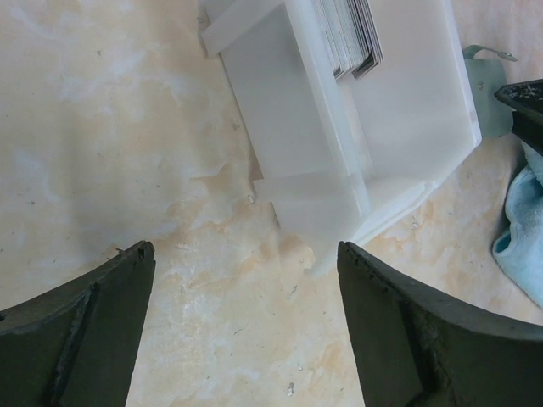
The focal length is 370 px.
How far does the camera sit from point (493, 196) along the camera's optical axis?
16.04 inches

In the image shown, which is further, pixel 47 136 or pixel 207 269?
pixel 207 269

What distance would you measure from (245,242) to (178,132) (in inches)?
3.01

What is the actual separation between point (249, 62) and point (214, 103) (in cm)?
3.3

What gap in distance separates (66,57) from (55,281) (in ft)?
0.35

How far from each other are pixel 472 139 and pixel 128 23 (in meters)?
0.21

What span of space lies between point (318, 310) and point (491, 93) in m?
0.29

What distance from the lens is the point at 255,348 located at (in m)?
0.23

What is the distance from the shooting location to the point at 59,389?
73 mm

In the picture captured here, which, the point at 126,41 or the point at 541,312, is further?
the point at 541,312

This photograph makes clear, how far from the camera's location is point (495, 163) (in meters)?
0.41

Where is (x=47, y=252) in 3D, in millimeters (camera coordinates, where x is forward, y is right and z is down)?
(162, -104, 23)

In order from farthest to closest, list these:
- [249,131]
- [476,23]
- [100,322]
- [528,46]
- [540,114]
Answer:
[528,46], [476,23], [540,114], [249,131], [100,322]

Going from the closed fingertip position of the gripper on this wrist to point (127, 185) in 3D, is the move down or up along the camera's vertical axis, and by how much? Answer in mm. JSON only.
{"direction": "up", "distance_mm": 29}

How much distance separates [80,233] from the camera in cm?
17.0

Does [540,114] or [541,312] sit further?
[541,312]

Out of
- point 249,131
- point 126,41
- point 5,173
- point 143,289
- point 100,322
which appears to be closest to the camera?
point 100,322

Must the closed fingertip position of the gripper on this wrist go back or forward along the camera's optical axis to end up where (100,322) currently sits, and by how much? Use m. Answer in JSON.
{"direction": "back", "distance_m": 0.055}

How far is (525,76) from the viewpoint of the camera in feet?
1.51

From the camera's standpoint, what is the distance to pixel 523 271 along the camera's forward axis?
0.41 metres

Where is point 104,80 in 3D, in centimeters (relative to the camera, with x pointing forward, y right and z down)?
(17.8, -8.4, -6.2)

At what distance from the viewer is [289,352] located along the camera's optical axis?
244 millimetres

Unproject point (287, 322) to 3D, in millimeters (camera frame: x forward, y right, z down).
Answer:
(243, 10, 79)

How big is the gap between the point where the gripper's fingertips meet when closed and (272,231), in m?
0.09

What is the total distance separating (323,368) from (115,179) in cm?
19.1

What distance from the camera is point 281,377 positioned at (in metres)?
0.24

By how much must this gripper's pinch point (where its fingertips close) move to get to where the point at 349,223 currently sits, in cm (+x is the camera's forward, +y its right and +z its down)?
(2.7, 4.7, -1.0)
